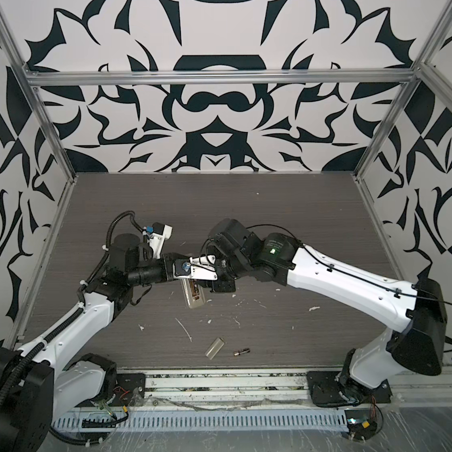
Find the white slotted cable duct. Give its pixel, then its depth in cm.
(91, 418), 73.8 cm
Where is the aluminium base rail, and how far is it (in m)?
(189, 388), 0.765 m
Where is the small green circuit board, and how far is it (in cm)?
(361, 424), 71.4 cm
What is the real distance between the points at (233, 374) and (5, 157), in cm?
86.6
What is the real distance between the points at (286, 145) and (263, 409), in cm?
86.0
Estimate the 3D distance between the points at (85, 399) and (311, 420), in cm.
51.7
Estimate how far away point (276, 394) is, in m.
0.75
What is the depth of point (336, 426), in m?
0.71
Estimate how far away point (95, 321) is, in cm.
55.3
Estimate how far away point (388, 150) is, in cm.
109.5
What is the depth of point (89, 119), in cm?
107.2
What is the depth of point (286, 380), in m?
0.77
